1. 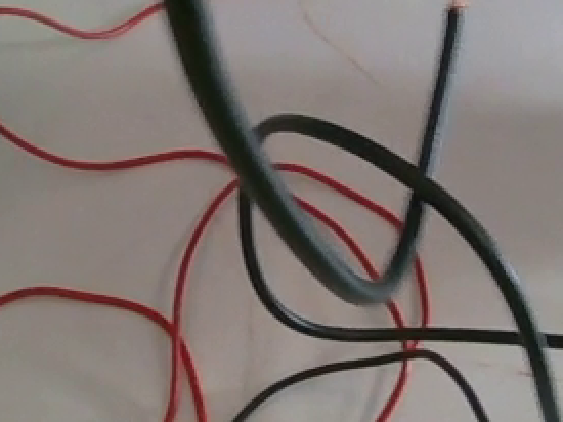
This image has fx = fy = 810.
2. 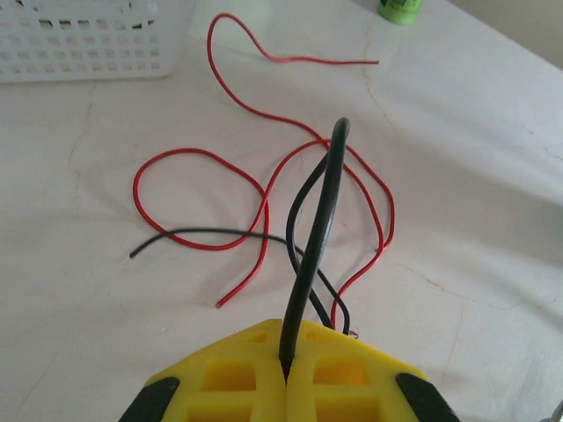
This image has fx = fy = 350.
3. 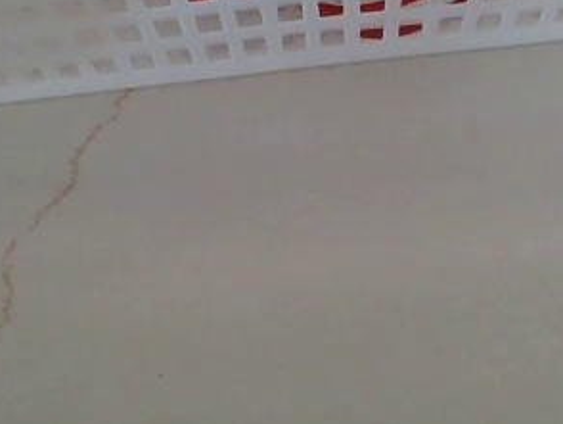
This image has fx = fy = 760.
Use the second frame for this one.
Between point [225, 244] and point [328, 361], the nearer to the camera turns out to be point [328, 361].
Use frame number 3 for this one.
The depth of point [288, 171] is 20.3 centimetres.
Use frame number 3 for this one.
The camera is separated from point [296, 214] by 19.5 centimetres.
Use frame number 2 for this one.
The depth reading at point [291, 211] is 24.9 centimetres.
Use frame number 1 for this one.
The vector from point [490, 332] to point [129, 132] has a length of 17.7 centimetres.
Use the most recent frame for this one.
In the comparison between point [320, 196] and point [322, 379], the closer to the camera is point [322, 379].
